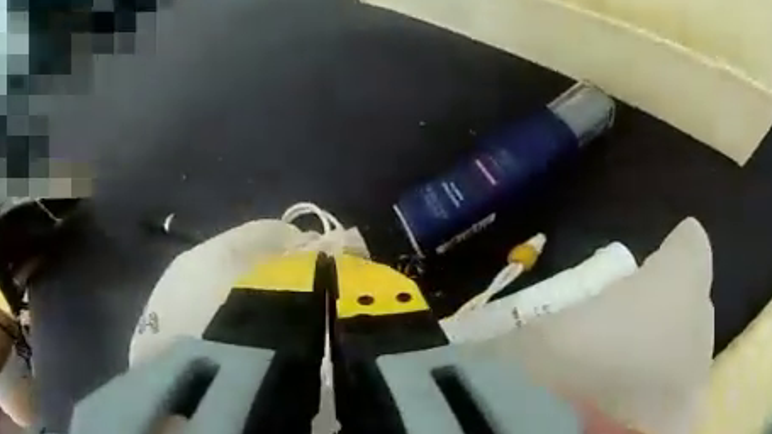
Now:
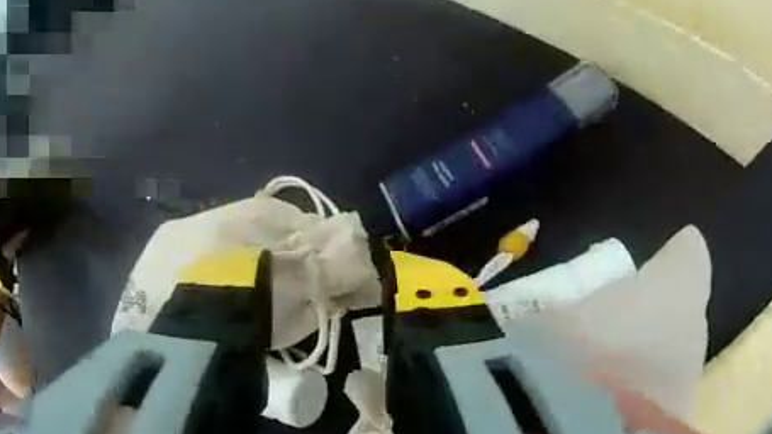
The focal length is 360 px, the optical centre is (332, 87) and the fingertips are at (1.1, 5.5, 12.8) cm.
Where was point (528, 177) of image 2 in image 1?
[533, 192]
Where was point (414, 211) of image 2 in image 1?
[426, 230]
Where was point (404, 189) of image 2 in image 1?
[416, 209]
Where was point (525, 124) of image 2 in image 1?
[527, 143]
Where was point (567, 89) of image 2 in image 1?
[566, 108]
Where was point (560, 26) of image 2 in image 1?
[557, 49]
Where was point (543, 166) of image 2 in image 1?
[547, 182]
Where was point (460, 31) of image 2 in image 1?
[462, 59]
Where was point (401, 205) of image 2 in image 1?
[414, 226]
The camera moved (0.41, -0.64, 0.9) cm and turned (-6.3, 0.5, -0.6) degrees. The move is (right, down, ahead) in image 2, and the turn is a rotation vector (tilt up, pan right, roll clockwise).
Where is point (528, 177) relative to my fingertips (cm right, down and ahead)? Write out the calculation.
Same point in image 1: (533, 192)
Lens distortion: too large to triangulate
Depth by eye ~ 14.2 cm
Right of the camera ~ 8.9 cm
Down from the camera ~ 4.1 cm
Offset = (right, down, depth) - fingertips = (8.9, 4.1, 14.2) - (1.1, 5.5, 12.8) = (7.8, -1.4, 1.4) cm
Between the fingers? no
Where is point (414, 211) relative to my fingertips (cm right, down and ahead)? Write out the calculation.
Same point in image 1: (426, 230)
Lens distortion: too large to triangulate
Depth by eye ~ 13.4 cm
Right of the camera ~ 3.2 cm
Down from the camera ~ 4.9 cm
Offset = (right, down, depth) - fingertips = (3.2, 4.9, 13.4) - (1.1, 5.5, 12.8) = (2.1, -0.6, 0.6) cm
Between the fingers? maybe
